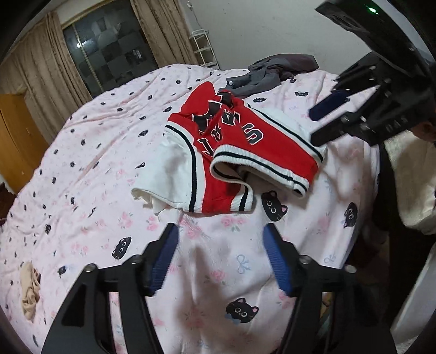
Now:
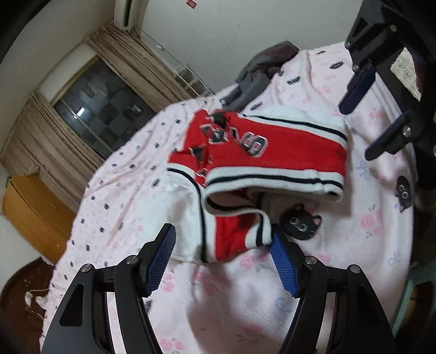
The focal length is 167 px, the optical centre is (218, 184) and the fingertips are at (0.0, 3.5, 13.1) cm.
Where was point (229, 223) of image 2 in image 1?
[218, 186]
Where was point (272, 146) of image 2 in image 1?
[265, 141]
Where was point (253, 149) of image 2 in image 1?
[251, 138]
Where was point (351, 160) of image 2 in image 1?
[320, 175]
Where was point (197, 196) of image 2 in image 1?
[192, 158]
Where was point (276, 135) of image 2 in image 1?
[272, 134]
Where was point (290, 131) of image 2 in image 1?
[283, 136]
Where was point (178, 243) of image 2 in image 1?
[169, 191]
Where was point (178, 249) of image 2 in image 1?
[169, 195]
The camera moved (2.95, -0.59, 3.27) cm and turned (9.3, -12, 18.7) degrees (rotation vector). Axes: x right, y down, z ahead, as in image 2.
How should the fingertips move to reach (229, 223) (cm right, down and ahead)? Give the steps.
Same point in image 1: (218, 186)
Lens distortion: small
Without the rotation = (218, 186) rotated by (-9.3, 12, -18.7) degrees = (258, 207)
Parallax in x = 258 - 229 = 29 px
Pixels from centre = 258 - 218 = 40 px
Depth = (focal length * move right - pixels from centre * move ahead) / parallax = (167 * 2.95 - 40 * 3.27) / 29 = (492.65 - 130.8) / 29 = 361.85 / 29 = 12.5 cm
Right of the camera = (x - centre x) * depth / focal length = (229 - 218) * 12.5 / 167 = 0.8 cm
Down from the camera = (y - centre y) * depth / focal length = (223 - 184) * 12.5 / 167 = 2.9 cm
Offset = (right, down, depth) - fingertips = (0.8, 2.9, 12.5) - (0.0, 3.5, 13.1) = (0.8, -0.6, -0.6) cm
Would closing now pinch that exact spot? yes
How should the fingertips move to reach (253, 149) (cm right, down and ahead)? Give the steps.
Same point in image 1: (251, 138)
Lens distortion: small
Without the rotation = (251, 138) rotated by (-9.3, 12, -18.7) degrees = (274, 150)
Parallax in x = 274 - 253 = 21 px
Pixels from centre = 274 - 218 = 56 px
Depth = (focal length * move right - pixels from centre * move ahead) / parallax = (167 * 2.95 - 56 * 3.27) / 21 = (492.65 - 183.12) / 21 = 309.53 / 21 = 14.7 cm
Right of the camera = (x - centre x) * depth / focal length = (253 - 218) * 14.7 / 167 = 3.1 cm
Down from the camera = (y - centre y) * depth / focal length = (149 - 184) * 14.7 / 167 = -3.1 cm
Offset = (right, down, depth) - fingertips = (3.1, -3.1, 14.7) - (0.0, 3.5, 13.1) = (3.1, -6.6, 1.6) cm
Would closing now pinch that exact spot? no
